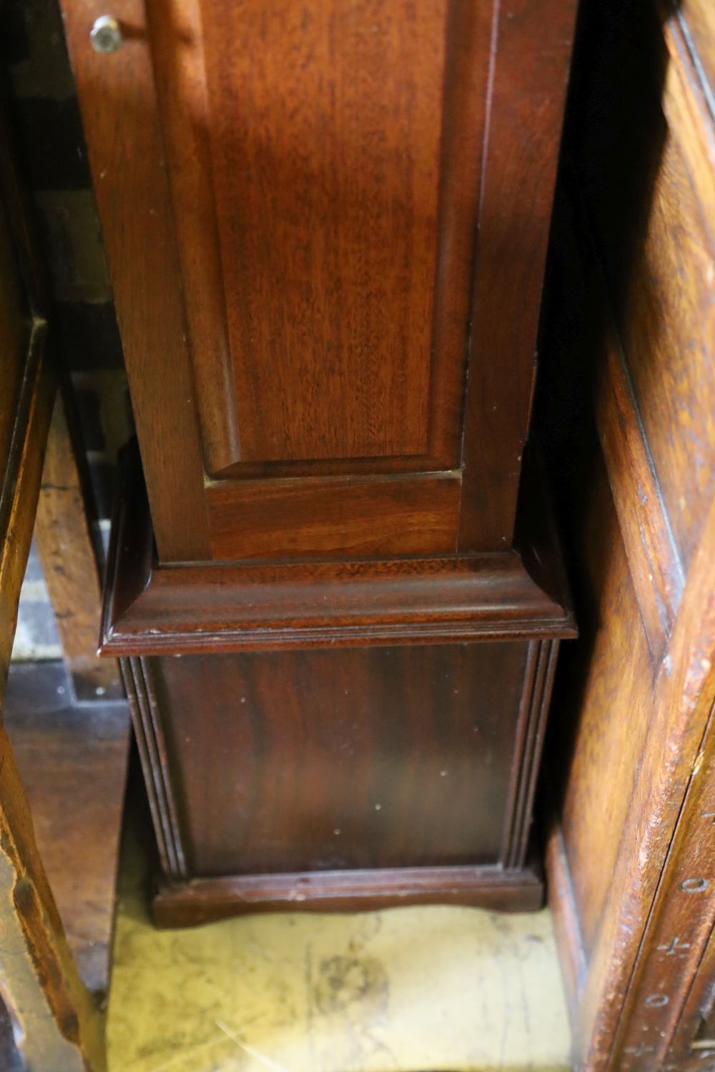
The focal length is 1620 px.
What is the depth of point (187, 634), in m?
0.96
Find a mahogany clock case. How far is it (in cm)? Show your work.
Pixel: (337, 722)
Opposite edges: (131, 702), (539, 737)
Size in pixels = sqrt((539 - 131)^2 + (737 - 702)^2) = 409 px
Actual size ≈ 26.0 cm
Distance from the camera = focal length * actual size / size in pixels = 1620 * 26.0 / 409 = 103.0 cm
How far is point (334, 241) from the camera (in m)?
0.83
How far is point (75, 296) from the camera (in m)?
1.03
